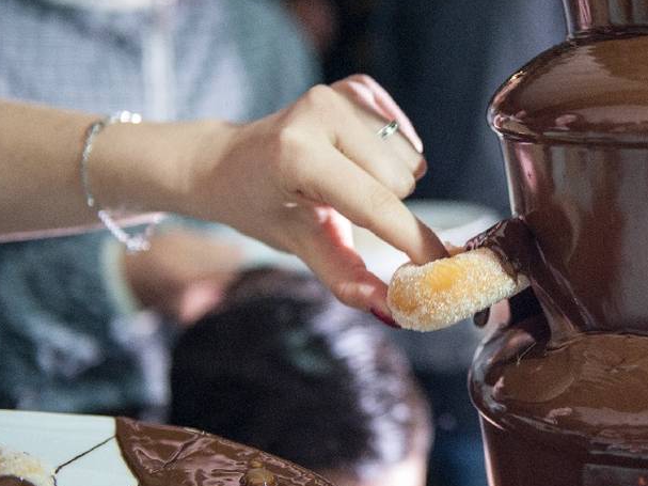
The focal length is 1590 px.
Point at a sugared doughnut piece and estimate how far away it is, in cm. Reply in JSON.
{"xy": [449, 289], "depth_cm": 66.6}
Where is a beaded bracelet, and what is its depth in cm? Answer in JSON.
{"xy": [91, 200], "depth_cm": 88.0}
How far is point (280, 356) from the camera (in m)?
1.244
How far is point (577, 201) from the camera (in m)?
0.678
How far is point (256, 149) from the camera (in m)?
0.756
